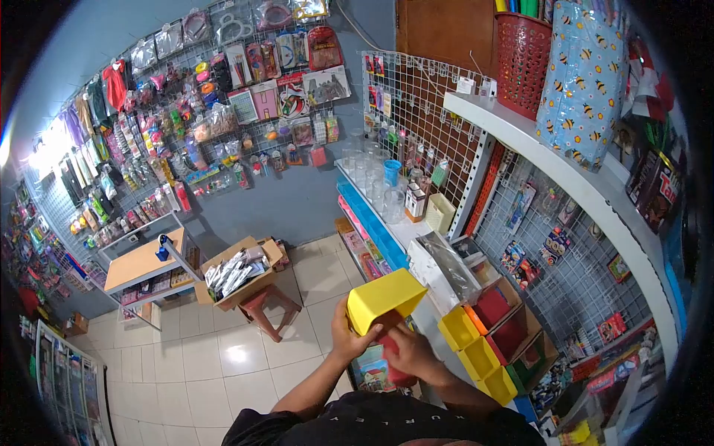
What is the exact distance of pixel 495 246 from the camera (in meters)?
0.944

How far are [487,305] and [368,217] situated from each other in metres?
0.829

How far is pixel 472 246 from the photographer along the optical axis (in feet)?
3.460

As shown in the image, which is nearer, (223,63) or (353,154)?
(223,63)

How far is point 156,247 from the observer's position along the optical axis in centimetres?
102.5

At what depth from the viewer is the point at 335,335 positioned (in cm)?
41.9

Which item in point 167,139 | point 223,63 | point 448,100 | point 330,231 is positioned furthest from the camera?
point 330,231

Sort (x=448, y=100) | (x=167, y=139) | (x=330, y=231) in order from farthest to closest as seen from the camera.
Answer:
1. (x=330, y=231)
2. (x=167, y=139)
3. (x=448, y=100)

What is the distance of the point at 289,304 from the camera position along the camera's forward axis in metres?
1.618

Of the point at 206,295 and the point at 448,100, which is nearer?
the point at 448,100

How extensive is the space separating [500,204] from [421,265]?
45.0 centimetres

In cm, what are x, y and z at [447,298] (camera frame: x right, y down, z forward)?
(35.7, 26.1, 75.9)

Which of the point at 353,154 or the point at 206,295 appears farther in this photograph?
the point at 353,154

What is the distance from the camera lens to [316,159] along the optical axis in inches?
57.58

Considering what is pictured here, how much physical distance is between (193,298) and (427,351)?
2.065m

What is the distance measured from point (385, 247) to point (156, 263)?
1386 mm

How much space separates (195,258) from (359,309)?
1492mm

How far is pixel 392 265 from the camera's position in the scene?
1.153 meters

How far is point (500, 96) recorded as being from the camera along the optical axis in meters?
0.451

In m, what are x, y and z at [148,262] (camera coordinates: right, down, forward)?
(-1.253, 0.224, 1.005)

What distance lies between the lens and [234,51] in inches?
31.29

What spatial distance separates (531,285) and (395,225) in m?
0.730

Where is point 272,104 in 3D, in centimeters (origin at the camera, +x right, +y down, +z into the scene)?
(-43.8, -69.1, 111.2)
